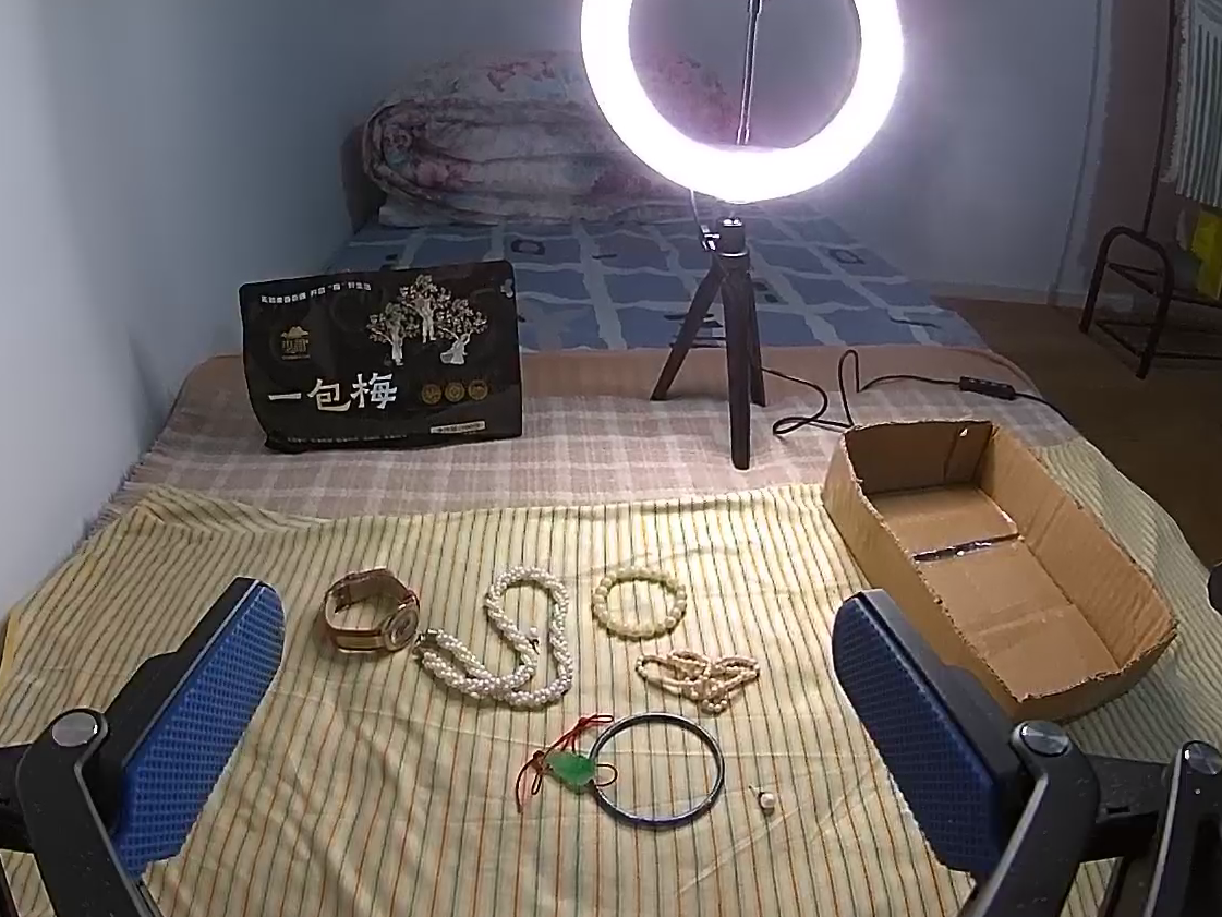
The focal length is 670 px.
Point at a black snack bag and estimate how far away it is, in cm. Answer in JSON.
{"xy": [384, 372], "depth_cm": 55.0}
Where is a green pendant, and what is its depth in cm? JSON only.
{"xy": [575, 767], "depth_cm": 30.6}
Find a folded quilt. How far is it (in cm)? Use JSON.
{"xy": [493, 148], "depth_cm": 118.4}
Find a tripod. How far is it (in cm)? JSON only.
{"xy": [737, 338], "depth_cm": 54.4}
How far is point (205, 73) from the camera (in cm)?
63.1
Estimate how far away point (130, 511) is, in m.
0.446
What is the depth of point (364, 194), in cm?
127.0
